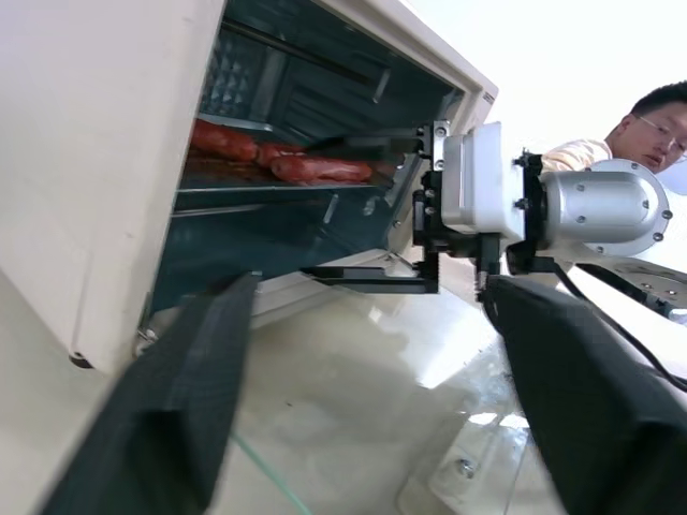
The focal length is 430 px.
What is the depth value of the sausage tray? 296 mm.
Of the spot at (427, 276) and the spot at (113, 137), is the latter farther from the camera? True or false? False.
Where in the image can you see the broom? Not in this picture.
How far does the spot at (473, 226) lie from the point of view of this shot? 215 mm.
